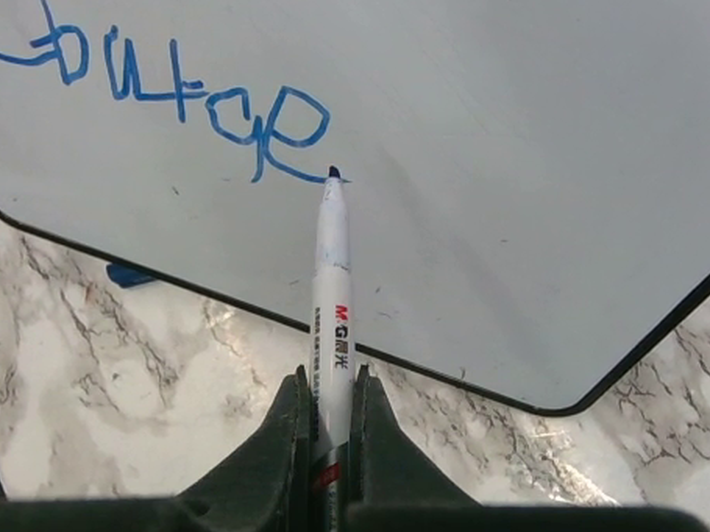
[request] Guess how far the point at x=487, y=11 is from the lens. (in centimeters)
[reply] about 17 cm
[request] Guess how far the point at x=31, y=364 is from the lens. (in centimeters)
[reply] about 34 cm
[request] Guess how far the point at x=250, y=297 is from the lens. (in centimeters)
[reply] about 29 cm
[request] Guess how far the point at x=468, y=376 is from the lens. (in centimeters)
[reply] about 28 cm
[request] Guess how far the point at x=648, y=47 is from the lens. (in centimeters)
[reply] about 16 cm
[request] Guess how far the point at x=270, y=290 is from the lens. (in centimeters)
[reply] about 28 cm
